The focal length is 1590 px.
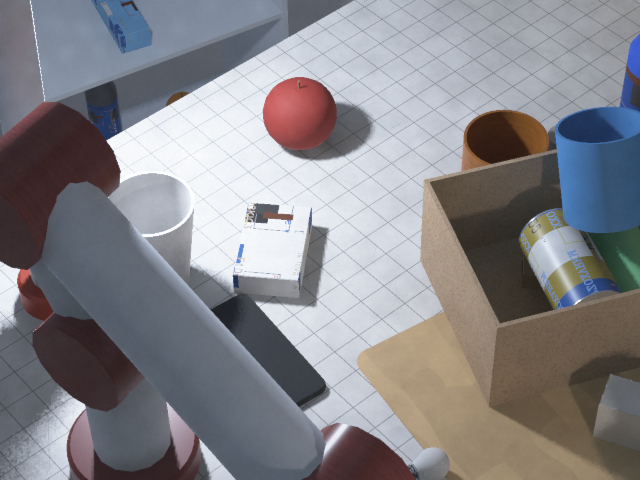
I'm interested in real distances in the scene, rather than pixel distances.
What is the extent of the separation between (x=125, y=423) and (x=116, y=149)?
0.474 m

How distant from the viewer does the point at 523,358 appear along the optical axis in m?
1.501

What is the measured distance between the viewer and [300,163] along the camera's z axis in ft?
5.817

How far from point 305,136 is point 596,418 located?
0.465 m

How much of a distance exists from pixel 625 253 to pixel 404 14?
19.76 inches

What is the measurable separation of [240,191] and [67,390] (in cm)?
43.6

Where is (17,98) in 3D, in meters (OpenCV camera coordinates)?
(-0.270, -0.126, 1.423)

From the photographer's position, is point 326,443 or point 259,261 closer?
point 326,443

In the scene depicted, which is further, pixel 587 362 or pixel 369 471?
pixel 587 362

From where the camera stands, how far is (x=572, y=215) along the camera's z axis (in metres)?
1.553

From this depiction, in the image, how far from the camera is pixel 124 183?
1.602 m

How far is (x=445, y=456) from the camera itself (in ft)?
4.830

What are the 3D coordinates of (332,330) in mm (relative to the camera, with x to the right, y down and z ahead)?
(13, 92, 1611)

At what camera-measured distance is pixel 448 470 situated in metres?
1.475

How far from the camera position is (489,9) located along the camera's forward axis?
6.393 feet

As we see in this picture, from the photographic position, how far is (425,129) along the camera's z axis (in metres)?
1.807

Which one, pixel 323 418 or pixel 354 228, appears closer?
pixel 323 418
